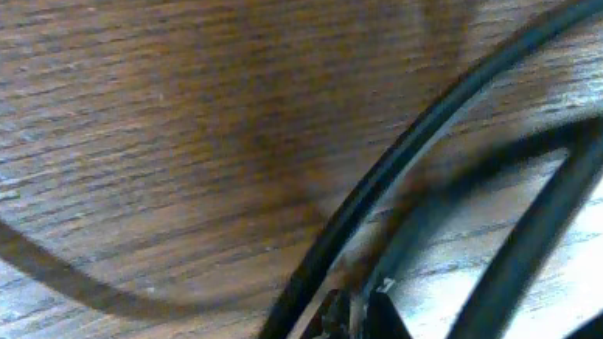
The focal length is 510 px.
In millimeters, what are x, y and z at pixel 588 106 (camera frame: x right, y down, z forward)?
(61, -13, 99)

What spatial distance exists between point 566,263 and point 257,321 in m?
0.07

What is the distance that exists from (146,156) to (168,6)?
2.4 centimetres

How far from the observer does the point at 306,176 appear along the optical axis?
91mm

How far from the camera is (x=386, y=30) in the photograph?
83 millimetres

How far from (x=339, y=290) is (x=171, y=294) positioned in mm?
30

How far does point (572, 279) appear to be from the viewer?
12.0cm

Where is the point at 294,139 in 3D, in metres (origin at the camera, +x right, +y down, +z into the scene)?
(-0.001, -0.005, 0.088)

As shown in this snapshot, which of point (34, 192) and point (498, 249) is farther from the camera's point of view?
point (498, 249)

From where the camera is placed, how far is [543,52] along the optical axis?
92mm

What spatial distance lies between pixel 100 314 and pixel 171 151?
0.03 meters

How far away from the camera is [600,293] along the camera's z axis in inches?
4.91

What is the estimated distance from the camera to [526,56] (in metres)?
0.09

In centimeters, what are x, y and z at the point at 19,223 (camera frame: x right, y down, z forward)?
(-4.3, 0.8, 8.4)

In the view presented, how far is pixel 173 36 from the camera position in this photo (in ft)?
0.25

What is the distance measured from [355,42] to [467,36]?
0.070 feet

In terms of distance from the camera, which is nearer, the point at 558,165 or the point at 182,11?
the point at 182,11

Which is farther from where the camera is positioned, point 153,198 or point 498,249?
point 498,249

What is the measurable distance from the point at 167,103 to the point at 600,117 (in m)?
0.09

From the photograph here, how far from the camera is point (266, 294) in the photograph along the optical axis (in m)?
0.10

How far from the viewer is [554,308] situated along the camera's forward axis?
0.402 ft
